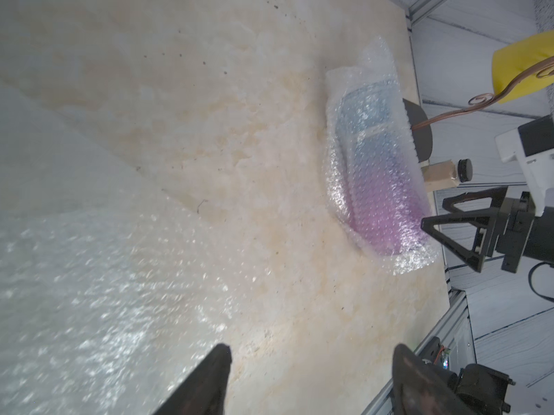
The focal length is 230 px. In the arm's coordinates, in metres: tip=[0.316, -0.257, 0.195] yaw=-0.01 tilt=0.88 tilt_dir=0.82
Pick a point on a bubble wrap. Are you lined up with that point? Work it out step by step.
Bubble wrap: at (376, 191)
Where the gripper would land if lowered straight down: (187, 285)
Gap right in the image: about 0.210 m
Gap up in the image: about 0.104 m
Image right, in the arm's axes = (cos(yaw), sin(yaw)) = (cos(-0.01), sin(-0.01)) = (1.000, -0.010)
Image up, in the arm's axes = (-sin(yaw), cos(yaw)) = (0.010, 1.000)
Move = gap right * image right + gap up * image up = 0.210 * (1.000, -0.010) + 0.104 * (0.010, 1.000) = (0.211, 0.102) m
Goal = tip + move = (0.316, -0.257) + (0.211, 0.102) = (0.527, -0.155) m
Distance to move = sqrt(0.211^2 + 0.102^2) = 0.234 m
Lined up (within 0.02 m)? 0.234 >= 0.02, so no
